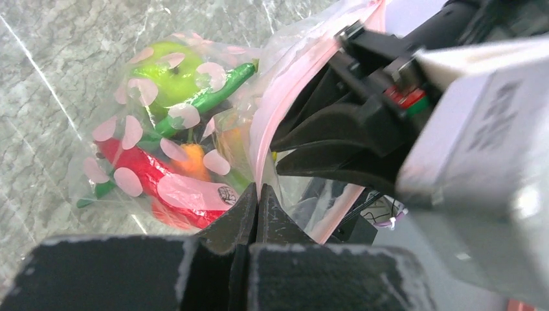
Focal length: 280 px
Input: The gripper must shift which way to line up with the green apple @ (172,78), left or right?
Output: Left
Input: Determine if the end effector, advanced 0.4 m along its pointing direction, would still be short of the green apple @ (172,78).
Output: No
